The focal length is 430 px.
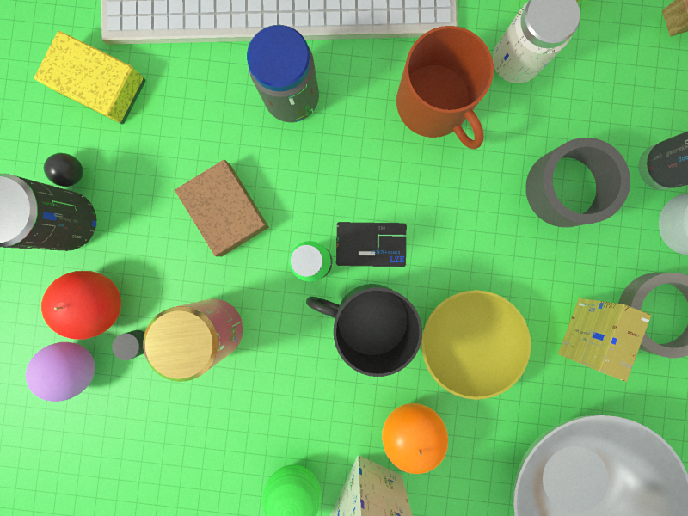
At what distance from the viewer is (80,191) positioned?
0.534m

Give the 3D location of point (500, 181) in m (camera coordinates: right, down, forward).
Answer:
(0.193, -0.095, 0.529)

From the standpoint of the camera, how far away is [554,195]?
48.0cm

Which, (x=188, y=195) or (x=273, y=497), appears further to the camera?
(x=188, y=195)

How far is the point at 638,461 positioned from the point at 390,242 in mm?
385

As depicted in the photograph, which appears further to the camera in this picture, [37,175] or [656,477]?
[37,175]

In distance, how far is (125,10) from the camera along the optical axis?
1.707 feet

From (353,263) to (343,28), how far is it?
0.285m

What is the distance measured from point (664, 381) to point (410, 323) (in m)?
0.324

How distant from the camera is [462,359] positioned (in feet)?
1.709

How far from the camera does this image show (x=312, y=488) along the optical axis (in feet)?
1.563

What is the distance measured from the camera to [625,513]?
505 millimetres

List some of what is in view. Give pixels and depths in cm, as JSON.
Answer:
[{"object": "card", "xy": [371, 244], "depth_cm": 52.8}, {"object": "can", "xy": [43, 216], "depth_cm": 43.6}, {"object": "mug", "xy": [373, 328], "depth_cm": 52.3}, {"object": "ball", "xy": [63, 169], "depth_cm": 49.7}]

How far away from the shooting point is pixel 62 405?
0.529 metres

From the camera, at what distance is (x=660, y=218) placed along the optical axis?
523mm

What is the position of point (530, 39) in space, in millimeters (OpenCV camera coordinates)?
(192, -226, 443)

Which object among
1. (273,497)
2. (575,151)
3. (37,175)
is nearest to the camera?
(273,497)

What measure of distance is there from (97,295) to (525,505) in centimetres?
54.3
